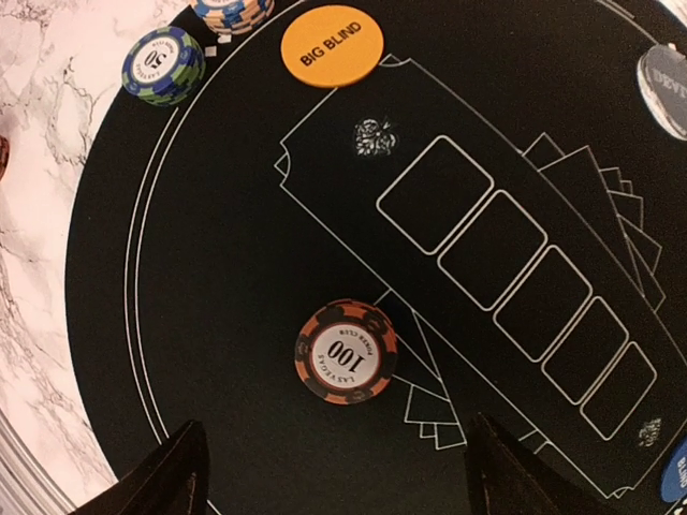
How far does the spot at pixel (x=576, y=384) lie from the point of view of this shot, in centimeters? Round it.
Around 14 centimeters
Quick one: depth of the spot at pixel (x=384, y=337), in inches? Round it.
Around 5 inches
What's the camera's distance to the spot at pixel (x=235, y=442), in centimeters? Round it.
Around 16 centimeters
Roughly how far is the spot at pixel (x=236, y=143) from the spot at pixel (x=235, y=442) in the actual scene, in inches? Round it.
Around 6 inches
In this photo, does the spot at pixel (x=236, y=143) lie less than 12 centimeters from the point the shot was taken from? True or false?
False
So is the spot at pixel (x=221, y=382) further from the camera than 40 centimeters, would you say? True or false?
False
